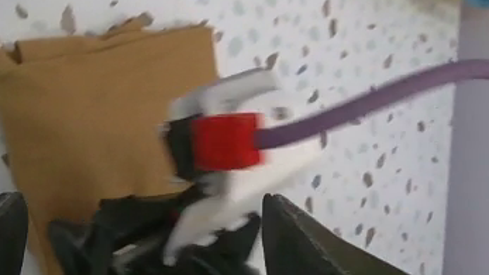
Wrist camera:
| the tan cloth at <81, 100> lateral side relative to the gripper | left |
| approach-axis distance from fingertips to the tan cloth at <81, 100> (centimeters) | 19 |
